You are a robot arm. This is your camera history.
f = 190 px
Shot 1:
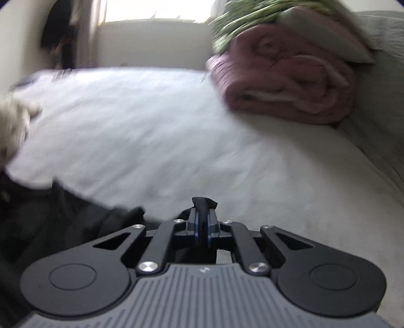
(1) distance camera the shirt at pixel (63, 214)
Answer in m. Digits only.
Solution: 0.175
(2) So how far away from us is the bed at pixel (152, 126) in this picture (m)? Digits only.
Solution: 0.394
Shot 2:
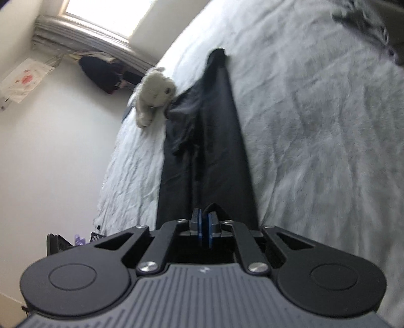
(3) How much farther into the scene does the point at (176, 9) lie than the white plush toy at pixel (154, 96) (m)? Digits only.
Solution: 1.100
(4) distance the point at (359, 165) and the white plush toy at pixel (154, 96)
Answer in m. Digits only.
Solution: 0.635
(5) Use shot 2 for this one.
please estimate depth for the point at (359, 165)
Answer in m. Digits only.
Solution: 0.109
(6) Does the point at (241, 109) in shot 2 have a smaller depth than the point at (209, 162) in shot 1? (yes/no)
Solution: Yes.
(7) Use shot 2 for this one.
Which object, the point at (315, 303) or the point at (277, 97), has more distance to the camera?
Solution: point at (277, 97)
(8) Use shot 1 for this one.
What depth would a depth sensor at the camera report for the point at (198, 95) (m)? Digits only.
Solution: 0.631
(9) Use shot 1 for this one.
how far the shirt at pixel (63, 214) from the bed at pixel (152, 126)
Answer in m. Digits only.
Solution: 0.270
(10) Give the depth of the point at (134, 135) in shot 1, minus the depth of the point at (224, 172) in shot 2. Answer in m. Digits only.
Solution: 0.115
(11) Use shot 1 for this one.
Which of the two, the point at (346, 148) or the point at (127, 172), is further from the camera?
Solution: point at (346, 148)
